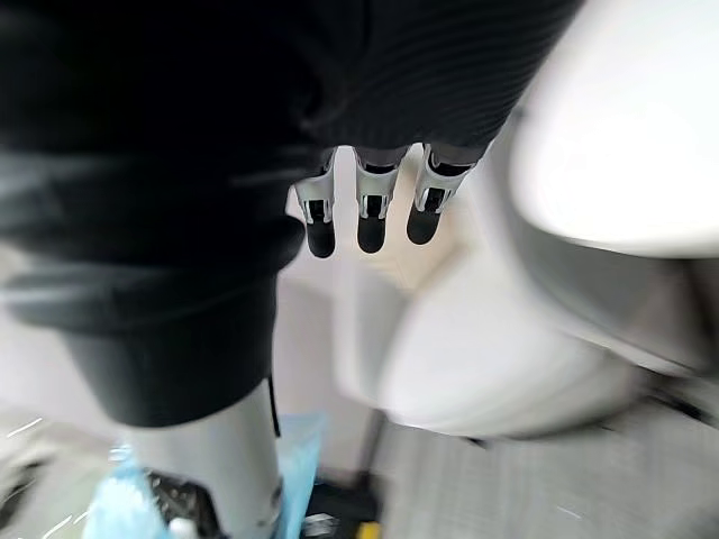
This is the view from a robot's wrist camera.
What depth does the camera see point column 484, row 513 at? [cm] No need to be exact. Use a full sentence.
Point column 484, row 513 lies at roughly 97 cm from the camera.
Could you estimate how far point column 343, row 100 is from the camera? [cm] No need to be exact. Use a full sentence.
The distance from the camera to point column 343, row 100 is 5 cm.
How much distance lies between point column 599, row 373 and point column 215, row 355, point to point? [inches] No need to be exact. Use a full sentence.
The Euclidean distance from point column 599, row 373 to point column 215, row 355 measures 26 in.
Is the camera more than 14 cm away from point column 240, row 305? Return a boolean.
false
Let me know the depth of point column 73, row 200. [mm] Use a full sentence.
The camera sees point column 73, row 200 at a depth of 41 mm.
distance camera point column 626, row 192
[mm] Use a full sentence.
From where the picture was taken, point column 626, row 192 is about 250 mm away.
